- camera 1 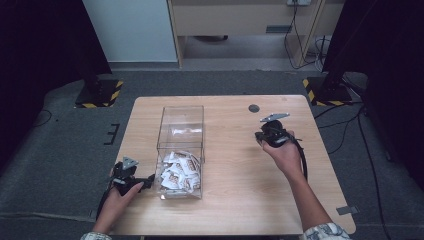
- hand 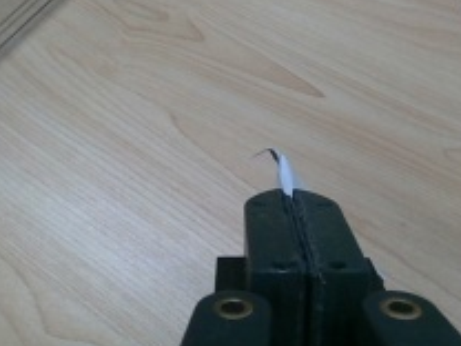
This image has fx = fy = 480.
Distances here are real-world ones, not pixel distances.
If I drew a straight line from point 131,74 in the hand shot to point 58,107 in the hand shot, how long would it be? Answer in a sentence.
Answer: It comes to 40 mm.
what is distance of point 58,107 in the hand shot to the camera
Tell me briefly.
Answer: Estimated at 243 mm.
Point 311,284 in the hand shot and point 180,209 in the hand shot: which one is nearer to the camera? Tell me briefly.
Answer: Should be point 311,284 in the hand shot.
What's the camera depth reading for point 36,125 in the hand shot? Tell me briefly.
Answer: 237 mm.
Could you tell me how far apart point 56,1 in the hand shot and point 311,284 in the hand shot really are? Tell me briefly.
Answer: ~255 mm
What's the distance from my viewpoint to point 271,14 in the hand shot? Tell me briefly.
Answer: Approximately 272 mm.
